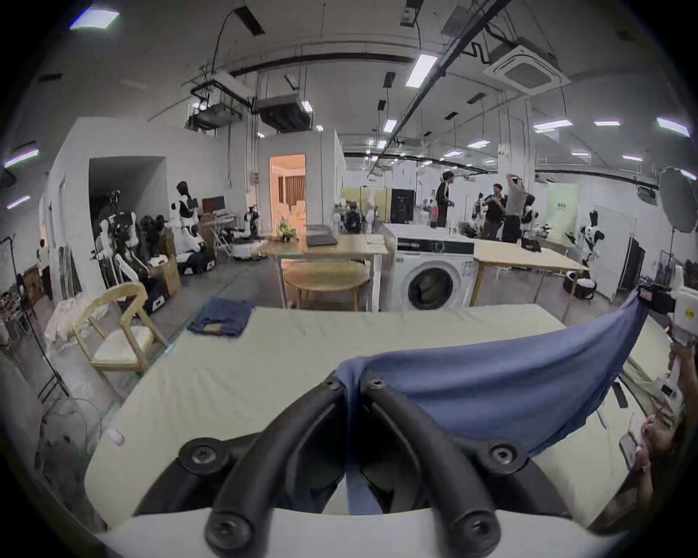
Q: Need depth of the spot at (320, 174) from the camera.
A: 5.45 m.
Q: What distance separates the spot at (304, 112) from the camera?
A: 4.17 m.
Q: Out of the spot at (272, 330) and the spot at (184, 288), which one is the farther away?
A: The spot at (184, 288).
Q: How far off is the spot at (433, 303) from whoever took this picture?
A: 1.47 m.
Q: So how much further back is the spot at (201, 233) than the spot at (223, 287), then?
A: 1.12 m.
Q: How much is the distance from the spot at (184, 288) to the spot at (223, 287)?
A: 0.68 m.
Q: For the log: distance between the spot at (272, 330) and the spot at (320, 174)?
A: 5.70 m.
